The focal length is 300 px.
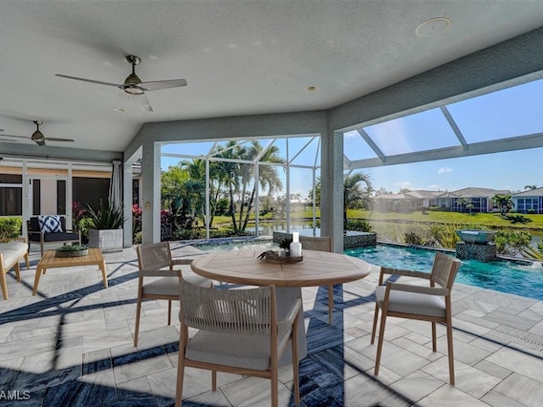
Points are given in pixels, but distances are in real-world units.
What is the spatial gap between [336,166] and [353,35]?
7.80ft

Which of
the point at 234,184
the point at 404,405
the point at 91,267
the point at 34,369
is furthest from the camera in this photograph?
the point at 234,184

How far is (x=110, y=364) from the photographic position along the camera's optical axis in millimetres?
2055

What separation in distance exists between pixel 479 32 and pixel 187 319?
3.31 meters

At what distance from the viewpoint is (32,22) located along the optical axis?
249 cm

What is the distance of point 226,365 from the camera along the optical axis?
1.35 metres

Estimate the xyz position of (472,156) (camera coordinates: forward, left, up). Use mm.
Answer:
(6291, -4260, 1001)

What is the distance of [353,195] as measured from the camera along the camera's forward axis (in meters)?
8.93

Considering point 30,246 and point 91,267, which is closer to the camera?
point 91,267

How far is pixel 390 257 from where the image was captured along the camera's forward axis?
702 centimetres

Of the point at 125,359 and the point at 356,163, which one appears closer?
the point at 125,359

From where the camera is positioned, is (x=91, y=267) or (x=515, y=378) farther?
(x=91, y=267)

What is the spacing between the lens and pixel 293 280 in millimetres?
1705

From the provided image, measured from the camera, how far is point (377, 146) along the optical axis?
783 cm

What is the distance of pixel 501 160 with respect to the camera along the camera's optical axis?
617 centimetres

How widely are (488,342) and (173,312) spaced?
9.25ft

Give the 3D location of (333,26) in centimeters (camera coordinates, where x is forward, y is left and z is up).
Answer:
(255, -53, 152)

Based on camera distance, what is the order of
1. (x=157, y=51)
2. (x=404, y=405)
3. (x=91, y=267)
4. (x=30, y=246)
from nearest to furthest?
(x=404, y=405)
(x=157, y=51)
(x=91, y=267)
(x=30, y=246)

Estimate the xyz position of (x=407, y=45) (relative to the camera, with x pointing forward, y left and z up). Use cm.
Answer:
(287, -132, 153)

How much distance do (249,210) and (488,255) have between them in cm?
625

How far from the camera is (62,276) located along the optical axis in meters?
4.43

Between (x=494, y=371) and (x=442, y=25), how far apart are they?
106 inches

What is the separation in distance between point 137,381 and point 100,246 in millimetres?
5454
